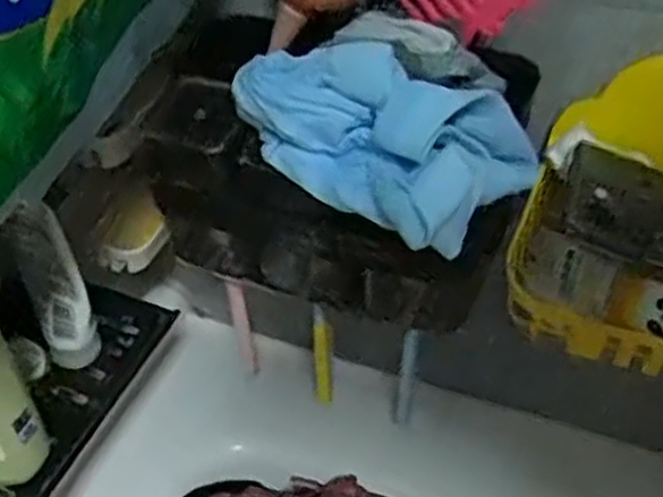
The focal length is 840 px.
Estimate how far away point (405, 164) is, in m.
0.405
